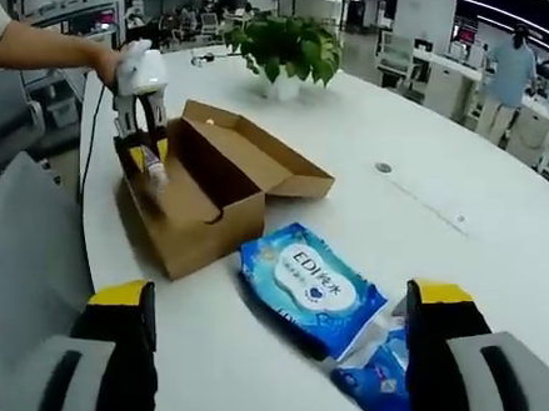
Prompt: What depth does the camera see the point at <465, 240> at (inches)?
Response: 15.6 inches

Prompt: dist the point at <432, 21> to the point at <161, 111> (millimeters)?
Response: 5711 millimeters

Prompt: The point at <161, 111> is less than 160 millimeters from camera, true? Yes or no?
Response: no

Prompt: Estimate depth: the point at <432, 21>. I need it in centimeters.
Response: 356.3 centimeters

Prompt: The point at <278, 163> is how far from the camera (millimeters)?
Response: 519 millimeters

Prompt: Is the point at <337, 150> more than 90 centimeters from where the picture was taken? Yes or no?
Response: no

